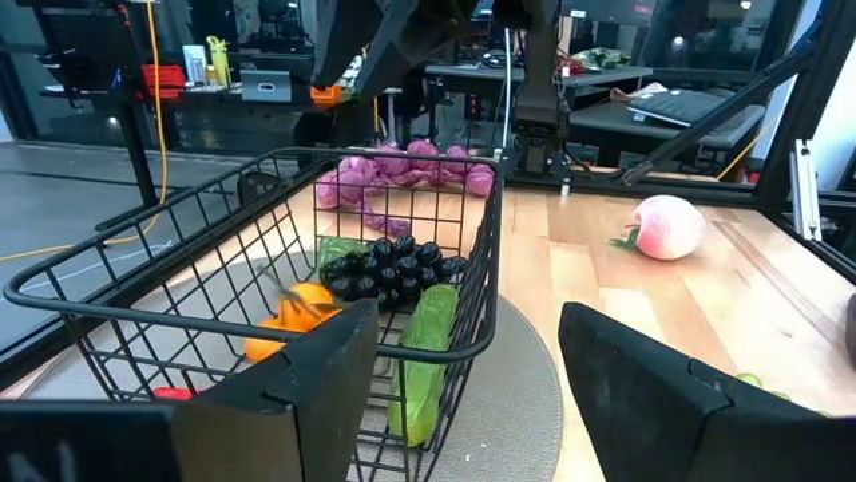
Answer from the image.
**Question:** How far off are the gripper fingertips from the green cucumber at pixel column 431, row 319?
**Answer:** 23.9 cm.

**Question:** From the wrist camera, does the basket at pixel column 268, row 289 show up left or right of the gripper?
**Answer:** Left.

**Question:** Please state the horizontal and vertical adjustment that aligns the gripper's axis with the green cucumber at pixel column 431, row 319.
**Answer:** 1.1 cm to the left, 11.9 cm down.

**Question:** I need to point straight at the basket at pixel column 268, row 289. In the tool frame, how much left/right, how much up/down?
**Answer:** 18.1 cm to the left, 14.4 cm down.

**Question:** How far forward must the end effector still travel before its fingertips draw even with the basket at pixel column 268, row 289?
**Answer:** 30.9 cm.

